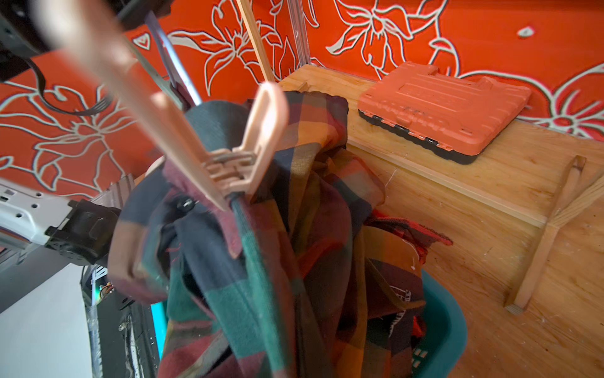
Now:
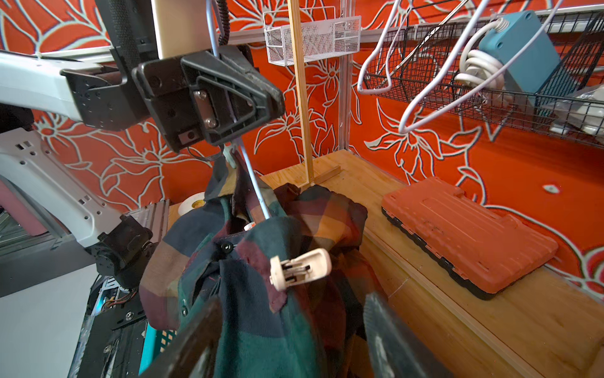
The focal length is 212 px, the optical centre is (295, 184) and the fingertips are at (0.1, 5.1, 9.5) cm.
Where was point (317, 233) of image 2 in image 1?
[298, 142]
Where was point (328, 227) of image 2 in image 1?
[309, 132]
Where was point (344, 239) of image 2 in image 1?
[331, 141]
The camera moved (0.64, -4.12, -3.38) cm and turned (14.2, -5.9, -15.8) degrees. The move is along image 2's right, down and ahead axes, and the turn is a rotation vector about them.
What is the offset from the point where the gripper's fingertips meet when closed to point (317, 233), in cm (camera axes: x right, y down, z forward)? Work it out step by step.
In image 1: (298, 142)
Lens distortion: small, but non-square pixels can throw off triangulation
Depth ≈ 27.8 cm
Right of the camera ≈ 2.9 cm
Down from the camera ≈ 6.0 cm
From the fingertips = (right, down, depth) − fingertips = (2.9, 6.0, 27.8) − (0.1, 5.1, 9.5) = (2.8, 0.9, 18.3) cm
Between the fingers? no
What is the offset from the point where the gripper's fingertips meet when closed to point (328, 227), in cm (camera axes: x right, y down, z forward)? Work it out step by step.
In image 1: (309, 132)
Lens distortion: small, but non-square pixels can throw off triangulation
Depth ≈ 28.8 cm
Right of the camera ≈ 4.5 cm
Down from the camera ≈ 5.4 cm
From the fingertips = (right, down, depth) − fingertips = (4.5, 5.4, 28.8) − (0.1, 5.1, 9.5) = (4.4, 0.3, 19.3) cm
Between the fingers? no
